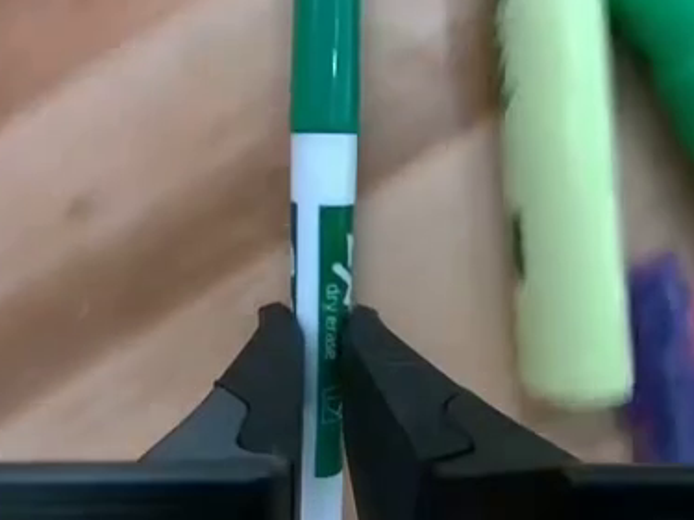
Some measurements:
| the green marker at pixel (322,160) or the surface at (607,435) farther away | The surface at (607,435) |
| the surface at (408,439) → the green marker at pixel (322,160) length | 0.045 m |
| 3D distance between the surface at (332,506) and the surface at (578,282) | 0.055 m |
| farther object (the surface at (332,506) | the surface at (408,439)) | The surface at (332,506) |
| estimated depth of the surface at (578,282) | 0.103 m |
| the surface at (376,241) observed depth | 0.101 m |
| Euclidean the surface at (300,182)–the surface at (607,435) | 0.074 m |
